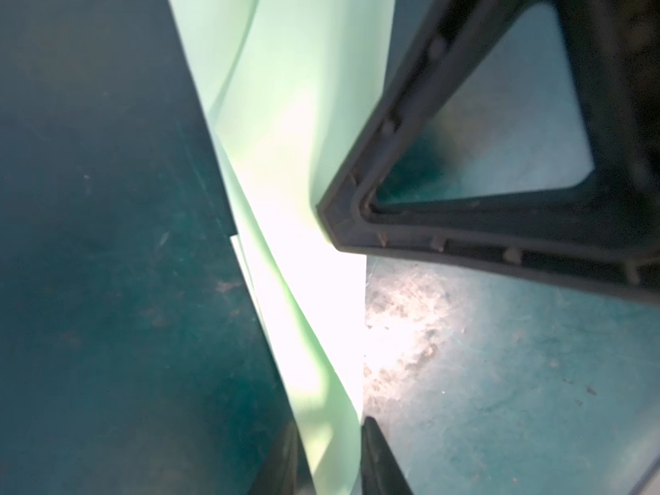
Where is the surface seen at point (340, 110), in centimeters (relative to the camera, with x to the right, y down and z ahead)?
(0.4, -4.3, 9.6)

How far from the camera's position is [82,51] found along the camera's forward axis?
0.270 feet

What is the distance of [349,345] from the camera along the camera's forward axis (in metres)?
0.097

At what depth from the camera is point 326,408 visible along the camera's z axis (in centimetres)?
9.6

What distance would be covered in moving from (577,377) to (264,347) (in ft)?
0.439

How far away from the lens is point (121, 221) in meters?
0.084

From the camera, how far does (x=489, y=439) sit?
4.33 inches

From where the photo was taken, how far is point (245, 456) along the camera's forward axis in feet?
0.300

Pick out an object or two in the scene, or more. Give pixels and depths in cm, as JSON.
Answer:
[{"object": "dark green desk", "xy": [67, 256], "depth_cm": 8.1}]

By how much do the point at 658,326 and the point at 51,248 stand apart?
0.787 ft

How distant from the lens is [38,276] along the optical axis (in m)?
0.080

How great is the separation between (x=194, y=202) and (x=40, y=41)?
0.187ft

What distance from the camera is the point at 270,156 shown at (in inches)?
3.60

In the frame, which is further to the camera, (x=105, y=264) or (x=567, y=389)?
(x=567, y=389)

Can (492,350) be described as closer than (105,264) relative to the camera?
No

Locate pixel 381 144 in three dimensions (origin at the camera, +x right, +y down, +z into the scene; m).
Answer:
(0.011, -0.021, 0.063)

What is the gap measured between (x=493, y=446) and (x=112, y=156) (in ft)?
0.554
